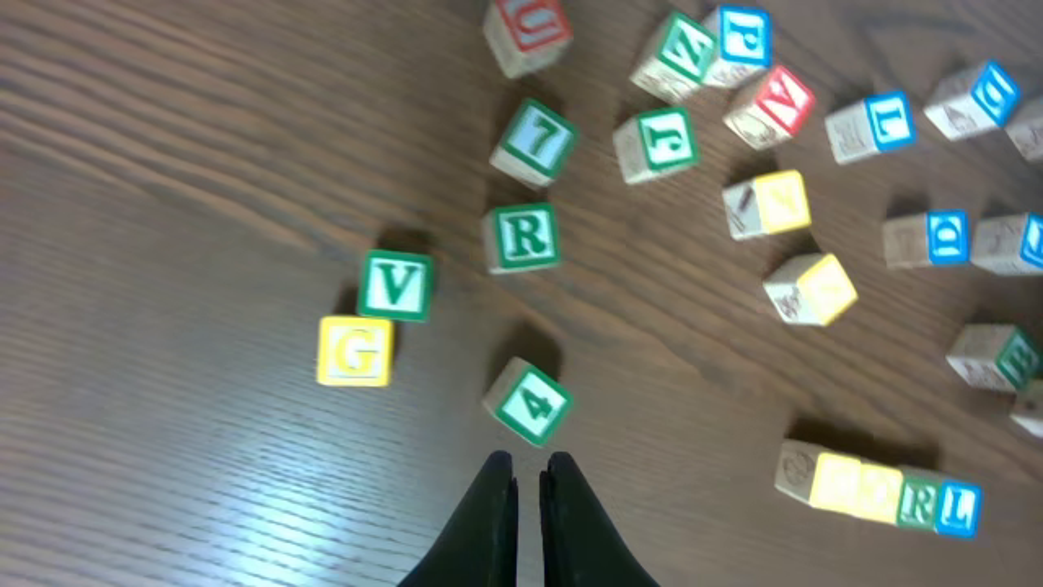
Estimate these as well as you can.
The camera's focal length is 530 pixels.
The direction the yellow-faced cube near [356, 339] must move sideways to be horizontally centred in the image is right.
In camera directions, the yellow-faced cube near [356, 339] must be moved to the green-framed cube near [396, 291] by 1.7 cm right, 2.2 cm up and 0.4 cm forward.
